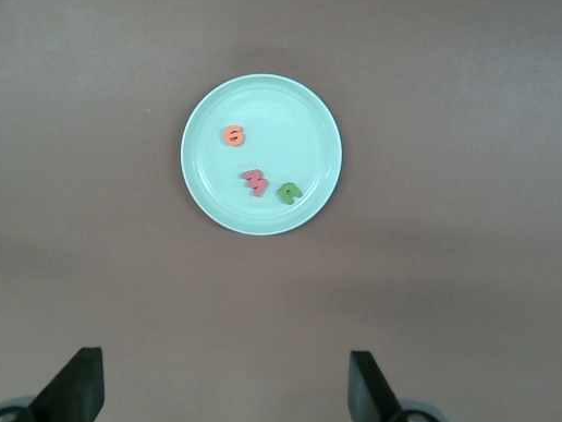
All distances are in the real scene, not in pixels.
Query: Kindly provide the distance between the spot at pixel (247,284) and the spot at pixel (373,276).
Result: 17.2 cm
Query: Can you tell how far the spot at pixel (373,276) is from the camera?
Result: 58.5 cm
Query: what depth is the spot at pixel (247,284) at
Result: 57.8 cm
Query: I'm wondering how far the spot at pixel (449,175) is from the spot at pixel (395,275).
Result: 15.1 cm
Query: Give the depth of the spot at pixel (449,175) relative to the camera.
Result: 56.1 cm
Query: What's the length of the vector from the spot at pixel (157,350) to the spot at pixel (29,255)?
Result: 22.0 cm
